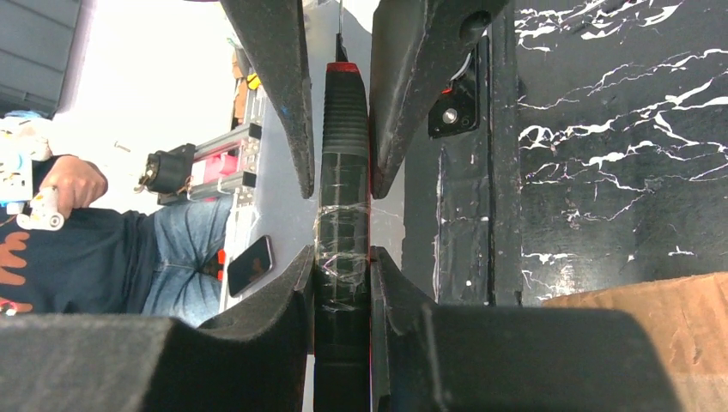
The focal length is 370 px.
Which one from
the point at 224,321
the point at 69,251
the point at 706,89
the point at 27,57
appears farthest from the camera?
the point at 27,57

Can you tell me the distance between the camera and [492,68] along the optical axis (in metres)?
0.460

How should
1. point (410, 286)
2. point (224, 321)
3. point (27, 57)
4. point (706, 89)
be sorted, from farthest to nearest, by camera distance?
point (27, 57), point (706, 89), point (410, 286), point (224, 321)

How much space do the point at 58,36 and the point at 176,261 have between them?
5.020 feet

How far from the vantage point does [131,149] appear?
0.970 metres

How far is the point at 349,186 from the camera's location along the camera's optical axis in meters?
0.124

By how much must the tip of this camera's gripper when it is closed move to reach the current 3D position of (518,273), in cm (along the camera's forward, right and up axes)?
(24.8, 17.2, -5.1)

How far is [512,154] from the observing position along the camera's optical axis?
422 mm

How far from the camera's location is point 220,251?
1044mm

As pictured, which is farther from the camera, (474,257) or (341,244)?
(474,257)

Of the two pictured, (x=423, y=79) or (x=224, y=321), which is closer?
(x=224, y=321)

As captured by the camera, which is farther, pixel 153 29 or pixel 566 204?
pixel 153 29

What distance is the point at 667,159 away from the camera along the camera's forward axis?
1.074 feet

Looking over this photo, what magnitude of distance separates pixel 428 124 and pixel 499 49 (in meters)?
0.123

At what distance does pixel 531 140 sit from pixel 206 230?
0.867 metres

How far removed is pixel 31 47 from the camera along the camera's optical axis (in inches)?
67.03

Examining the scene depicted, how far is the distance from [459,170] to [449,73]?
0.373 metres

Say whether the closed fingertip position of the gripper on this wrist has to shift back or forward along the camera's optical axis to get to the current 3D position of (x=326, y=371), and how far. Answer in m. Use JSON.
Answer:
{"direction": "back", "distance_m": 0.042}

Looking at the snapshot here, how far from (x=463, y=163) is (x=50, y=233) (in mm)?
956

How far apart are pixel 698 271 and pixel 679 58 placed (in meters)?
0.191

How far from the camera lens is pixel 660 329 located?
0.522 ft

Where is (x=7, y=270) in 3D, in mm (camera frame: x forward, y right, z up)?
(795, -771, -132)

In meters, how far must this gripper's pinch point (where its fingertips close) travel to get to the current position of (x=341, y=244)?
0.032

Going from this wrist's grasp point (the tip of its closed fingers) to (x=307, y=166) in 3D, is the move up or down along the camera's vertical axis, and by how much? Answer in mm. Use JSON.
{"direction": "up", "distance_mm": 33}

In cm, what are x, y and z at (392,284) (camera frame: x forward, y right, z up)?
(10.0, 0.8, -2.0)

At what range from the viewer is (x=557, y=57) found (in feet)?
1.338

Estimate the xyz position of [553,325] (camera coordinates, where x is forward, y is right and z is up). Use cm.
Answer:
(3.3, 1.7, -1.0)
